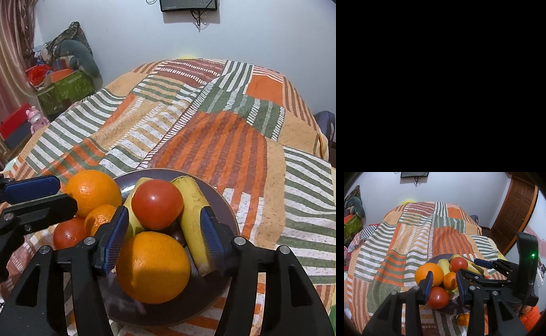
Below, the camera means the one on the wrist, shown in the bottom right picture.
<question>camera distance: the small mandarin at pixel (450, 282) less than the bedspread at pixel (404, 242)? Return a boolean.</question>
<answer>true</answer>
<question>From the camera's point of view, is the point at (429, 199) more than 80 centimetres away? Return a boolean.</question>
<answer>true</answer>
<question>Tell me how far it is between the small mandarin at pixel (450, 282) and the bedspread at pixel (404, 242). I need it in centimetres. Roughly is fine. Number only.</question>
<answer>23</answer>
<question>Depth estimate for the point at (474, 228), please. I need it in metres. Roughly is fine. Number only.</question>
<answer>0.50</answer>
